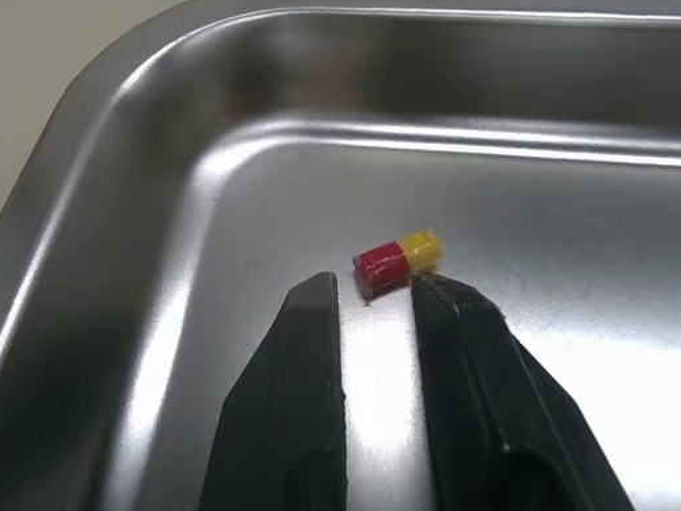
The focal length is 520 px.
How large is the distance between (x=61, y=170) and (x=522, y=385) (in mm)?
90

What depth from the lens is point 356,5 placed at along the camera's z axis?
113mm

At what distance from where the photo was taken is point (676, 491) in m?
0.09

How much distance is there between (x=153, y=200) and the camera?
112 millimetres

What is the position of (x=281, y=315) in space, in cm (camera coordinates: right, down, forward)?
(-0.9, 0.9, 8.3)

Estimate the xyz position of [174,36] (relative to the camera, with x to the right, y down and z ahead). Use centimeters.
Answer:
(-3.7, -4.9, 11.4)

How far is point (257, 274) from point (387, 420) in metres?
0.04

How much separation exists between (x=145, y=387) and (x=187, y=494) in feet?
0.07

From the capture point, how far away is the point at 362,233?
0.12 metres

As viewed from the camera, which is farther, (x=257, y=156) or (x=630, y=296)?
(x=257, y=156)

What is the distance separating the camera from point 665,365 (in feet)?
0.32

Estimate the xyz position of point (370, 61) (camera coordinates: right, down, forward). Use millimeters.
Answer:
(7, -45, 119)

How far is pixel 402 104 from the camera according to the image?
0.408ft

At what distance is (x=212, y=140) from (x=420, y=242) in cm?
5.6

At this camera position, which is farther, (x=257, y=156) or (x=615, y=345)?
(x=257, y=156)

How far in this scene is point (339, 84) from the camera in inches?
4.85

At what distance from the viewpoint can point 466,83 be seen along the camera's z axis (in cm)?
11.9

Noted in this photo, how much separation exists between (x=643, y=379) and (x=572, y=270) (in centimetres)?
2.4

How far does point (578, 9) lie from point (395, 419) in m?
0.09

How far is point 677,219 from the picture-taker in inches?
4.38

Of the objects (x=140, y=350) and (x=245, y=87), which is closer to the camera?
(x=140, y=350)
